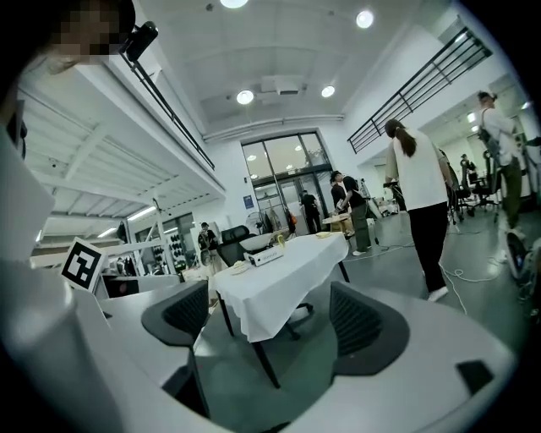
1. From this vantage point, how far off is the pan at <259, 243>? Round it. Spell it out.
one hundred five centimetres
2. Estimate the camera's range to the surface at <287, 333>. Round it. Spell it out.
ninety-two centimetres
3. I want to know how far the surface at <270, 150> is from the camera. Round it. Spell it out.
five hundred two centimetres
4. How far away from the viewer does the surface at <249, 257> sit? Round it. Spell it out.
one hundred two centimetres
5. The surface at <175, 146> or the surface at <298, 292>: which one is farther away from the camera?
the surface at <175, 146>
